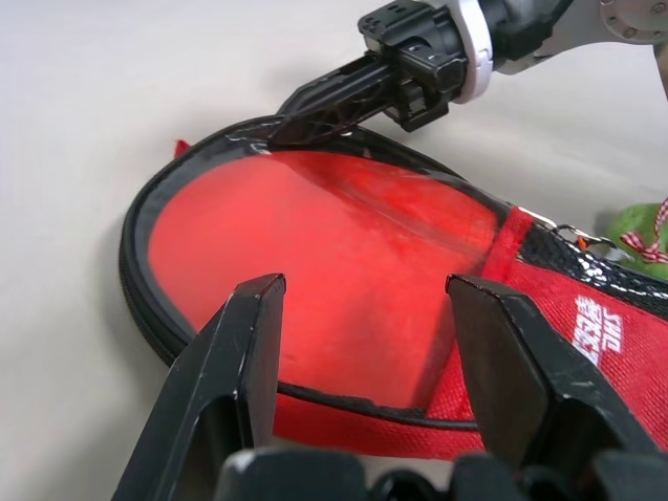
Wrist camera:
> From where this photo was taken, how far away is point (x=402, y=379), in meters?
0.146 meters
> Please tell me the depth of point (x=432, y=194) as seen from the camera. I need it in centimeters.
21.7 centimeters
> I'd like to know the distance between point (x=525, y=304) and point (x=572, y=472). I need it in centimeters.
2.9 centimeters
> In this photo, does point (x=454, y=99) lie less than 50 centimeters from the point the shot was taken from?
yep
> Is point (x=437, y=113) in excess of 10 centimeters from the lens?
yep
